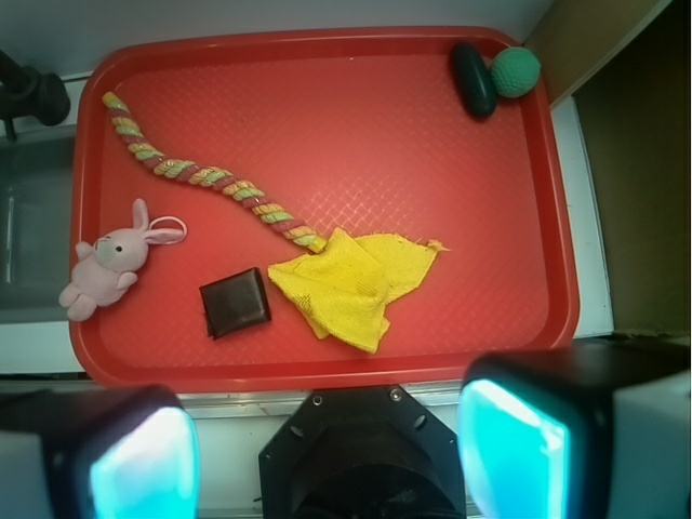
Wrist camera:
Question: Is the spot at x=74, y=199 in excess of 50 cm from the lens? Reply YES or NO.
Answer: NO

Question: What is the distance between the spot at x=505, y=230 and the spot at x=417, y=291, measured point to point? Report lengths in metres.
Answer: approximately 0.090 m

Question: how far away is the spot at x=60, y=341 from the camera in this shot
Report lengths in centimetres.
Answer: approximately 29.2 cm

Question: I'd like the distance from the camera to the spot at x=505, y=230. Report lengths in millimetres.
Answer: approximately 290 mm

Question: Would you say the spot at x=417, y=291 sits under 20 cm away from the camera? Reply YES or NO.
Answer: NO

